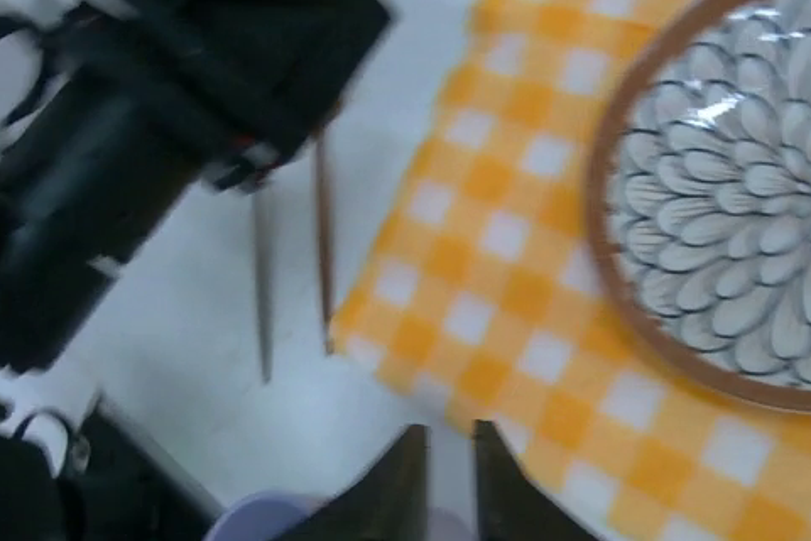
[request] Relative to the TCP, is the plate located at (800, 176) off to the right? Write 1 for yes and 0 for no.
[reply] 1
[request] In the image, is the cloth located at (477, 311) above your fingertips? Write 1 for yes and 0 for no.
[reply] 1.
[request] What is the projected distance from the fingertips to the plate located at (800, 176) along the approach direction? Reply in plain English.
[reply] Roughly 175 mm ahead of the tips.
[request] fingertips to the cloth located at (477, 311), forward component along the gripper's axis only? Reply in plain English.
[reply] Close to 175 mm.
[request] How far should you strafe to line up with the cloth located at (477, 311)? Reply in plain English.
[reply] Estimate: 8 mm right.
